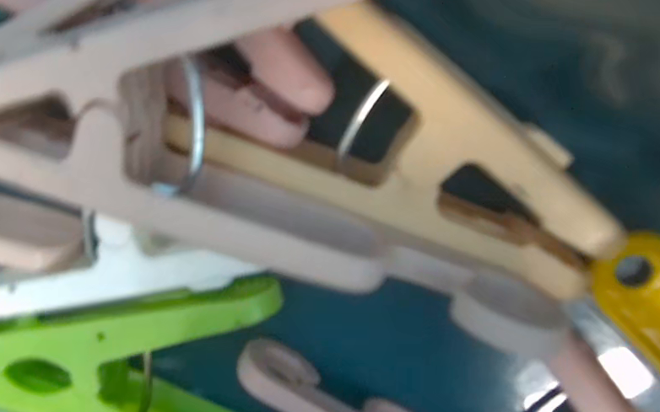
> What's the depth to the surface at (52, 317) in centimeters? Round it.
8 cm.
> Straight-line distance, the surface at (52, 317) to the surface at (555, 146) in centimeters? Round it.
7 cm.
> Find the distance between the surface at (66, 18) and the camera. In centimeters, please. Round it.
7 cm.
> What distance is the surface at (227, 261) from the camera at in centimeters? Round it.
8 cm.
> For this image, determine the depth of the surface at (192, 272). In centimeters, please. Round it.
8 cm.
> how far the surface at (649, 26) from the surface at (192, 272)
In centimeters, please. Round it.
7 cm.
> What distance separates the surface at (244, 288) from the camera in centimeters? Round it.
8 cm.
